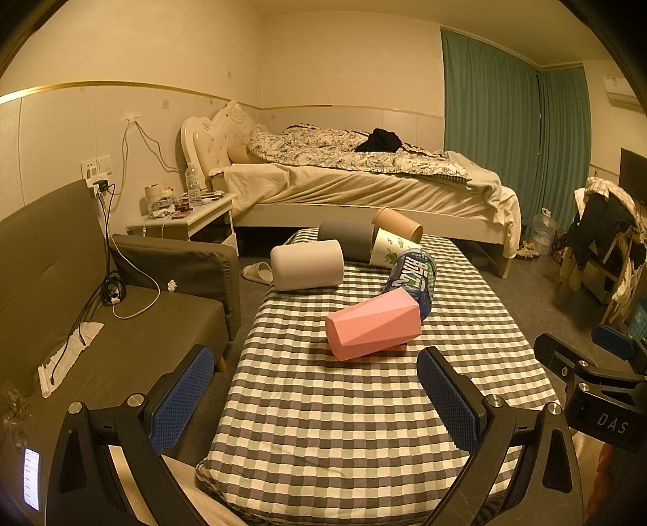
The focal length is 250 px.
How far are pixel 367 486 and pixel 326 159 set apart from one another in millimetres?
1485

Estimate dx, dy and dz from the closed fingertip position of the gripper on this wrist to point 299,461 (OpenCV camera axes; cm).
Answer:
(-1.2, 11.7, 3.3)

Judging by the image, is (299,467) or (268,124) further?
(268,124)

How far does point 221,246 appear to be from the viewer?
2.364ft

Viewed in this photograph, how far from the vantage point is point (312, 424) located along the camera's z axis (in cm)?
19.6

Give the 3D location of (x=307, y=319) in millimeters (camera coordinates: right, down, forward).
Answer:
(-9, 55, 323)

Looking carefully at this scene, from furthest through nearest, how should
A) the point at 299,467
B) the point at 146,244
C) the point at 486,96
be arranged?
the point at 486,96, the point at 146,244, the point at 299,467

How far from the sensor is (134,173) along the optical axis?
0.89 meters

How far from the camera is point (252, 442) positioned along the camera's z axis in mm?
177

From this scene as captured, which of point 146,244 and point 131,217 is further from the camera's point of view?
point 131,217

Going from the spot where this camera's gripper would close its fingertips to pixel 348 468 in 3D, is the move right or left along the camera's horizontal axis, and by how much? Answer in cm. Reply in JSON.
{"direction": "right", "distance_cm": 2.8}

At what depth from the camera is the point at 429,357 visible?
0.10 meters

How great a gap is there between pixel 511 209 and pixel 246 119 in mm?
2174

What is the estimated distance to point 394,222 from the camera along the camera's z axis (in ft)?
1.50

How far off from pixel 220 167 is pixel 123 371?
1.39 metres

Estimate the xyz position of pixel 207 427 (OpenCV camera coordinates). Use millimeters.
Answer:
(-312, 437, 582)

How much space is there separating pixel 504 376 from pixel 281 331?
11.36 inches

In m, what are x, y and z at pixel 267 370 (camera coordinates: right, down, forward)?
(-0.050, 0.100, 0.250)

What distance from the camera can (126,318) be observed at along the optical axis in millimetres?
591

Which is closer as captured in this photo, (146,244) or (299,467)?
(299,467)

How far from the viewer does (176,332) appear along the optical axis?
57.0 cm

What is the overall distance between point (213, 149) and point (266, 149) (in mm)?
350

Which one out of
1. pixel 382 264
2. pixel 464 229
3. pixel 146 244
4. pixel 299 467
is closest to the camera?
pixel 299 467

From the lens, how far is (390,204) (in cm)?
127.2

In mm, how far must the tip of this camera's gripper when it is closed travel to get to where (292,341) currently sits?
165

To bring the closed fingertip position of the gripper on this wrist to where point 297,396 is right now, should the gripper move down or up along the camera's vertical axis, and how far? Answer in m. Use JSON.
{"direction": "down", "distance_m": 0.081}

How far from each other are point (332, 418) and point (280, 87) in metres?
3.00
